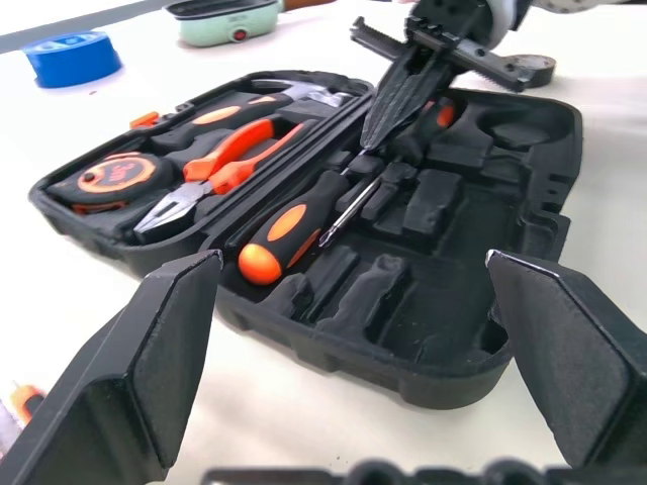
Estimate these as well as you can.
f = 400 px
Operator: How much more distant than the point at (425, 308) is the point at (529, 116)? Reply in plain English.
Robot: My estimate is 10.5 centimeters.
Operator: How far does the camera sit from the point at (533, 252)? Reply in plain English.
Robot: Maybe 16.3 centimeters.
Operator: Depth-wise, which is further back, the point at (171, 459) or the point at (420, 299)? Reply in plain English.
Robot: The point at (420, 299).
Operator: Need depth of the point at (326, 389) from the camera. Reply in plain English.
Robot: Roughly 14.9 centimeters.
Operator: depth from camera for the point at (340, 253)
Reply in plain English.
Robot: 18.5 centimeters from the camera.
